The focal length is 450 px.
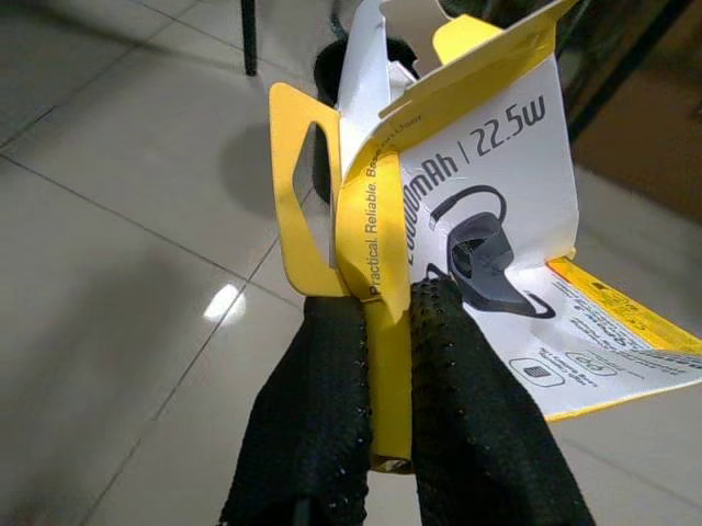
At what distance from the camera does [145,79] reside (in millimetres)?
1002

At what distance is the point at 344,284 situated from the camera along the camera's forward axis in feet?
0.294

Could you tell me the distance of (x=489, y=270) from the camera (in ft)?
0.547

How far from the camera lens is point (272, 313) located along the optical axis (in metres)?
0.785

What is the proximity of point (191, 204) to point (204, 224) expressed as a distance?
5.3 cm

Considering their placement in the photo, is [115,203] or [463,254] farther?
[115,203]

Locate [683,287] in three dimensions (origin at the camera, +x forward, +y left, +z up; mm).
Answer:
(956, -716, -70)

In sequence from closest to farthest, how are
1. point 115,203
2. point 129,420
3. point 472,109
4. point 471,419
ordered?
1. point 471,419
2. point 472,109
3. point 129,420
4. point 115,203

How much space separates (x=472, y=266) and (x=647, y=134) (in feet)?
3.388

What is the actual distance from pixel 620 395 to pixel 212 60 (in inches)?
45.45

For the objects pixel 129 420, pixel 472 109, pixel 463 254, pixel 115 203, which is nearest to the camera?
pixel 472 109

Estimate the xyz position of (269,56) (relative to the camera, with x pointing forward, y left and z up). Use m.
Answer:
(1.105, 0.206, 0.496)

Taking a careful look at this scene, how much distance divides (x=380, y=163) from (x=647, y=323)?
0.386 ft

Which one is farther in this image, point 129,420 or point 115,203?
point 115,203

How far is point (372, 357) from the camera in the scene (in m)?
0.080

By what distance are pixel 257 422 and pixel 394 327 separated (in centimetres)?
3.1

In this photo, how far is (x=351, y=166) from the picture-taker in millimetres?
103

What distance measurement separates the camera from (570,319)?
152mm

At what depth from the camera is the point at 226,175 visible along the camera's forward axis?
0.913m

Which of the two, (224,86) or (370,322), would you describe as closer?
(370,322)

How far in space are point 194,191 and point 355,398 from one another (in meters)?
0.894

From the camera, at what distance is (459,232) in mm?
152

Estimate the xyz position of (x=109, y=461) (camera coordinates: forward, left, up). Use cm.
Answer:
(63.7, 35.1, -29.8)
